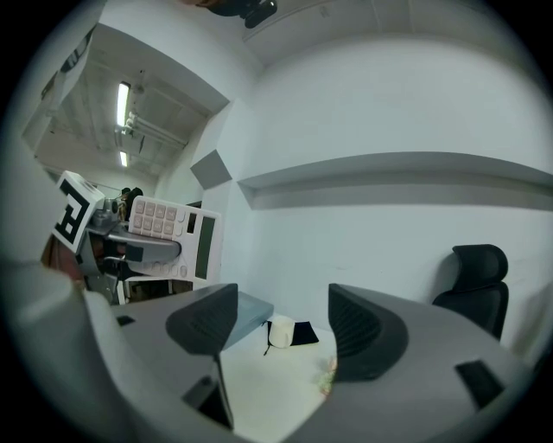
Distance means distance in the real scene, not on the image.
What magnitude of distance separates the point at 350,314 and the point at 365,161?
57.4cm

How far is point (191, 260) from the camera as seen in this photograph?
0.17 metres

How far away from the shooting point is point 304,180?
0.70 m

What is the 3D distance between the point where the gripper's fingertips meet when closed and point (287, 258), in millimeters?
601

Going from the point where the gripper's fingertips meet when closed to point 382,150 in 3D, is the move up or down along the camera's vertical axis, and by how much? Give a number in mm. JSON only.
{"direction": "up", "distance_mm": 309}

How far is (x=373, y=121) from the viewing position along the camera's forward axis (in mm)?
393

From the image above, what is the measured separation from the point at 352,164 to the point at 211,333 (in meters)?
0.63

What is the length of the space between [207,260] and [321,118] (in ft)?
2.42

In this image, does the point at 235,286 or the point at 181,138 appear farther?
the point at 181,138

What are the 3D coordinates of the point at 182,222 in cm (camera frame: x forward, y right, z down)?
(16.5, -14.1, 0.5)

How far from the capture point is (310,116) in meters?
0.57

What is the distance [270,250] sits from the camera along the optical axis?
0.75m

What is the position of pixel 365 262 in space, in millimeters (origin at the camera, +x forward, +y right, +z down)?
(483, 369, 184)

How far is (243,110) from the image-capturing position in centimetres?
81.4

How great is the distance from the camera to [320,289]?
0.56 metres

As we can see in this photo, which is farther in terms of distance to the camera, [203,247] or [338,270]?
[338,270]

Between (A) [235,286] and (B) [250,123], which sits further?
(B) [250,123]

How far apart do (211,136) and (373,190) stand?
1063mm

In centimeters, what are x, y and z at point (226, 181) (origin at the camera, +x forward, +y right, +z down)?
(80.4, -34.3, -25.3)

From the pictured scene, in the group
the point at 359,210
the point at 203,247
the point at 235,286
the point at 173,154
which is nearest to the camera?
the point at 235,286

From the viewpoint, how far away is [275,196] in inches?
31.74

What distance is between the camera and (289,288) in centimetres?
64.0

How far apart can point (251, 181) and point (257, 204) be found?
0.17 meters

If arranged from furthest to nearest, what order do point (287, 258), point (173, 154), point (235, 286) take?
point (173, 154) → point (287, 258) → point (235, 286)

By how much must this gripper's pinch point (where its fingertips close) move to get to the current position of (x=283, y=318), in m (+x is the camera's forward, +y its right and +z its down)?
(0.320, 0.026, 0.327)

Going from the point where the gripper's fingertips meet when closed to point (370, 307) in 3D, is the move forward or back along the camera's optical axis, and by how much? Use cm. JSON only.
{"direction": "back", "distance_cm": 5.8}

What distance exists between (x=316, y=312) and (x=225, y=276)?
1.767 ft
